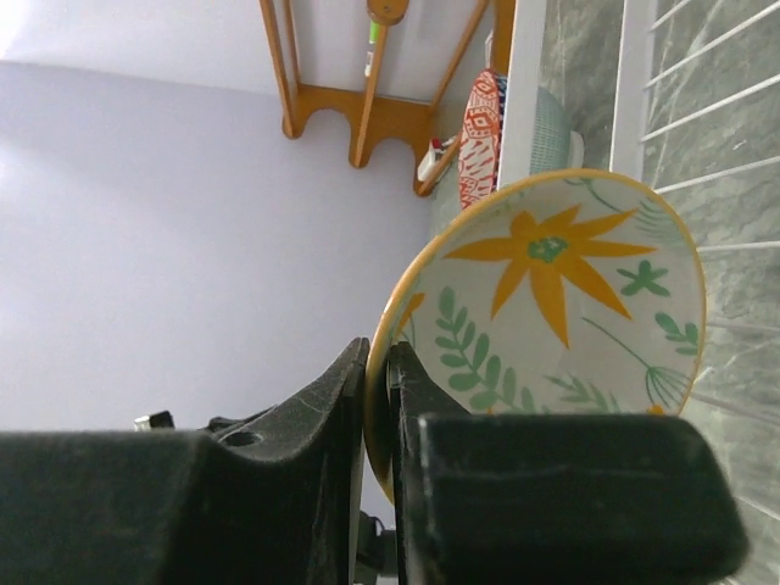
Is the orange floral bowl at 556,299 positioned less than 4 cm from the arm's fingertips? no
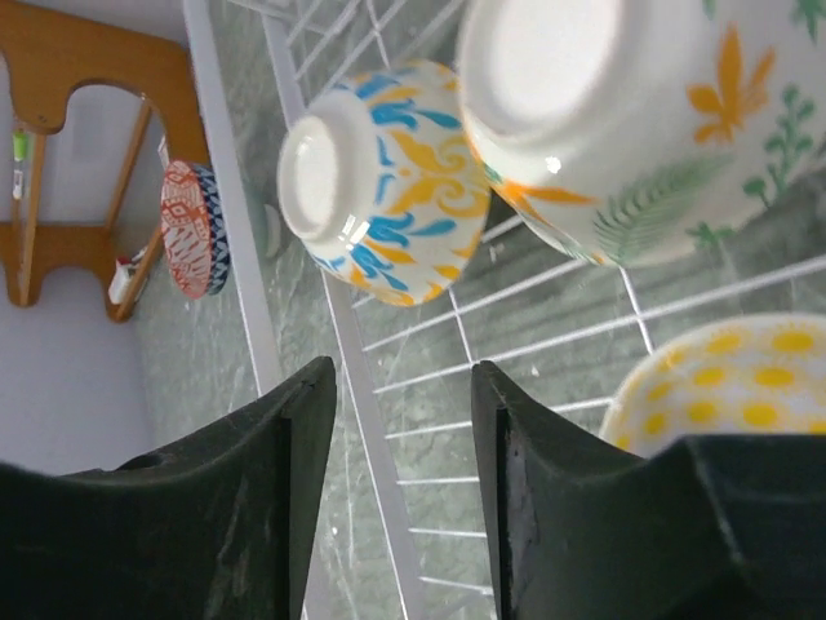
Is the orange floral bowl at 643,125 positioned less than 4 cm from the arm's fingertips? no
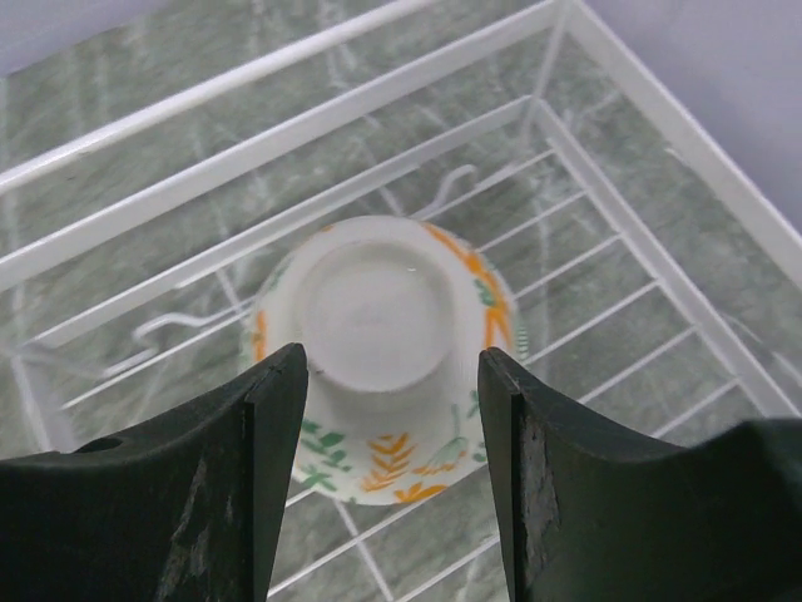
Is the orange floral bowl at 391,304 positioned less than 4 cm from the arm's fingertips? yes
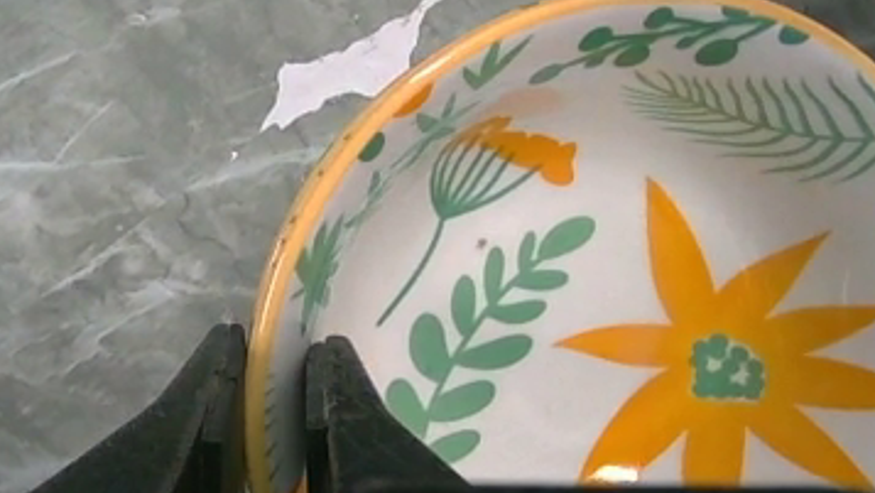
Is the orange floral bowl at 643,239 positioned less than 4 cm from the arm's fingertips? no
